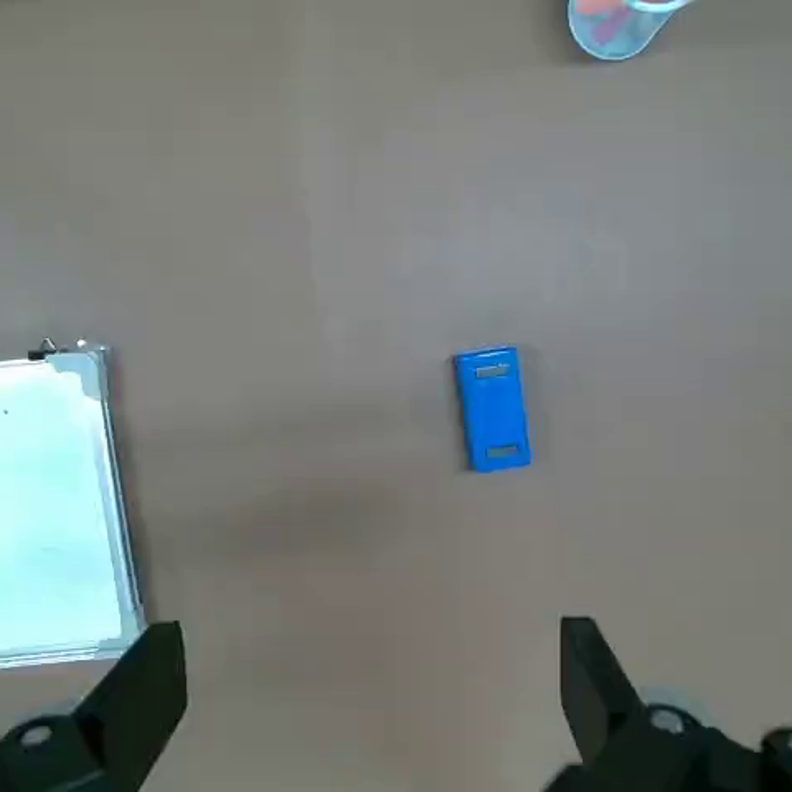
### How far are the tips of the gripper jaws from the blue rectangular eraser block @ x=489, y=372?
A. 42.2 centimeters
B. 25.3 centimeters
A. 42.2 centimeters

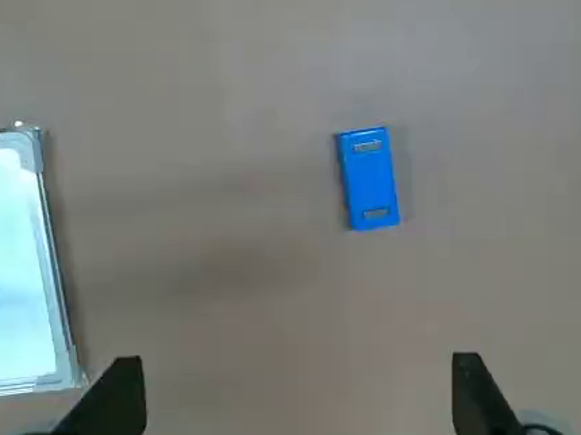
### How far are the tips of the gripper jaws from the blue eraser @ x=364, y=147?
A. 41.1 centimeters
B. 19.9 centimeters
A. 41.1 centimeters

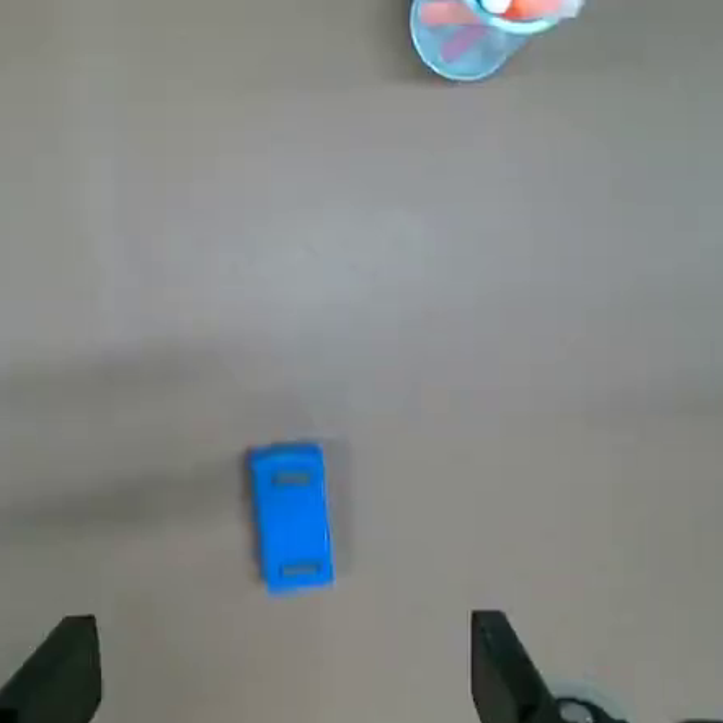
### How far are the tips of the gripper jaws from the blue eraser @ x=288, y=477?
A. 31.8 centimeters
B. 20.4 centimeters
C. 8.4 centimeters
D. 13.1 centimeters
A. 31.8 centimeters

